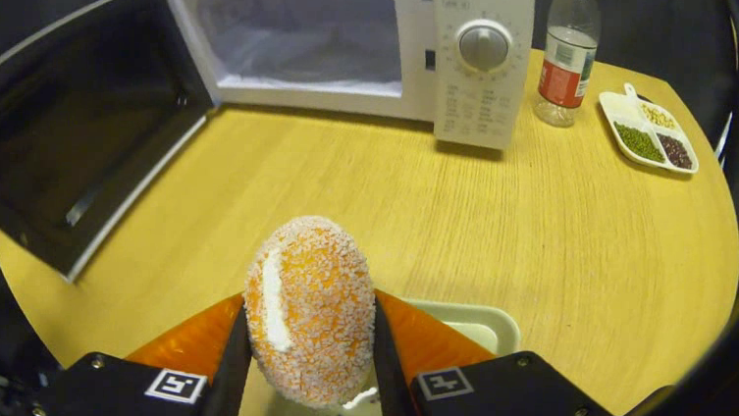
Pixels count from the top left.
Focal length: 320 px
How much further from the camera does the spot at pixel (209, 111) appear to be than the spot at pixel (394, 276)? Give it in centimeters. Tell me briefly.
By about 13.6 cm.
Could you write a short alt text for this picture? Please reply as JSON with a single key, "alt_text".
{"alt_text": "A gripper holds an orange bread roll with a pale, crumbly coating above a light wooden table, in front of an open white microwave."}
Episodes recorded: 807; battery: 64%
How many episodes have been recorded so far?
So far, 807 episodes have been recorded.
depth from camera for the microwave oven @ (480, 32)
Give it in centimeters. Tell me briefly.
About 19.9 cm from the camera.
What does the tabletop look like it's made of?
It looks like light-coloured wood, or a wood-effect laminate.
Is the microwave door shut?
No, it's open.
Find the distance between the spot at pixel (226, 378) and the camera. Give it in centimeters. Answer in a sentence.
The camera is 7.7 cm from the spot at pixel (226, 378).
